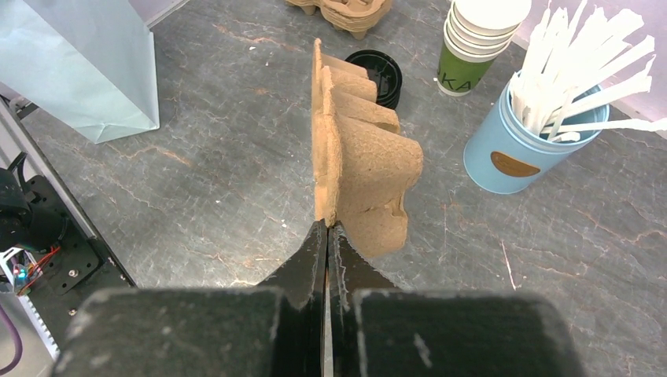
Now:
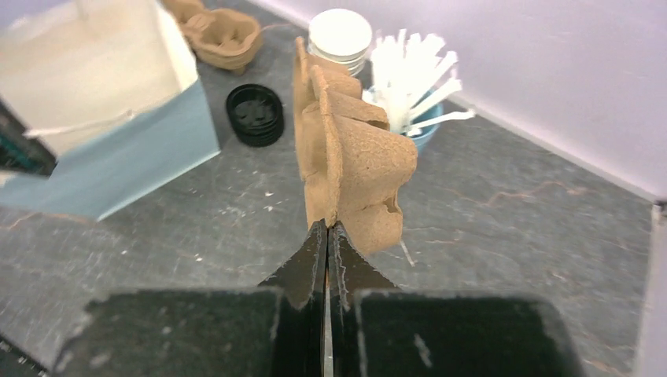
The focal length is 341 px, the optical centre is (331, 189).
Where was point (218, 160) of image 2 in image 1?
hidden
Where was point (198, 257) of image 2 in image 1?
[284, 223]
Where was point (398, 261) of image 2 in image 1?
[498, 281]
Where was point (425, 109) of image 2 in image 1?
[585, 109]
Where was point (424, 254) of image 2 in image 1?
[531, 281]
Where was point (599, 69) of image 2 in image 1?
out of view
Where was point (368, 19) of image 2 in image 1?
out of view
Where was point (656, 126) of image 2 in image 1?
out of view
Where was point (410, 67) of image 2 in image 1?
[580, 52]
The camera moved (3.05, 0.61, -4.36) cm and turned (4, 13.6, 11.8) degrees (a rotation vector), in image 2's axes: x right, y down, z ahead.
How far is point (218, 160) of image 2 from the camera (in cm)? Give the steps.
Match in image 1: hidden, so can't triangulate
Depth ≈ 57.1 cm
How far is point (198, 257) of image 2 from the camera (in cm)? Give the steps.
Match in image 1: (284, 223)
Lens distortion: small
Without the rotation = (284, 223) rotated by (-4, -13.6, -11.8) degrees = (208, 268)
Parallax in y = 268 - 257 = 11 px
Pixels from centre = 268 - 189 = 79 px
Depth = (focal length * move down - pixels from centre * move ahead) / parallax = (341 * 0.61 - 79 * (-4.36)) / 11 = (208.01 - (-344.44)) / 11 = 552.45 / 11 = 50.2 cm
